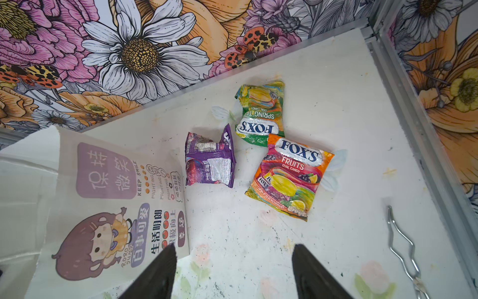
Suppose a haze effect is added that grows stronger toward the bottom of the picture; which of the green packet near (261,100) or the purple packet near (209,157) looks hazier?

the purple packet

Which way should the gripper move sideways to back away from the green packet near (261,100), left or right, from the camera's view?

left

